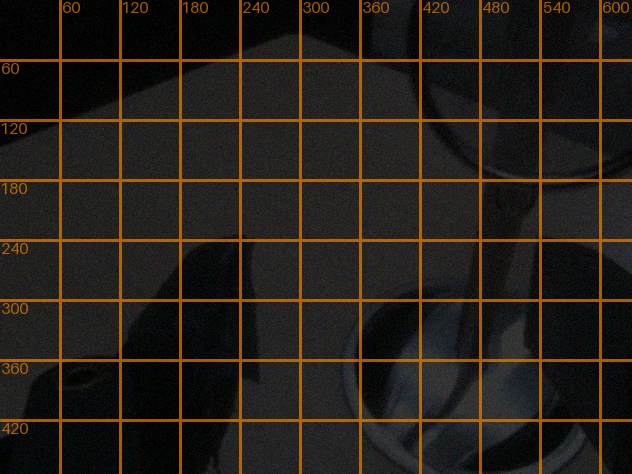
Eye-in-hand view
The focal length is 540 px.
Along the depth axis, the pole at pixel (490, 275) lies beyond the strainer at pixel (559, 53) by 76 mm.
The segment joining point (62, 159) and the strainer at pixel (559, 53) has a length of 453 mm.
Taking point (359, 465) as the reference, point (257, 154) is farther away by 209 mm.
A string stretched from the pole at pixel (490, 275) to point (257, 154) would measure 288 mm.
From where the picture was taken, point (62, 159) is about 501 mm away.
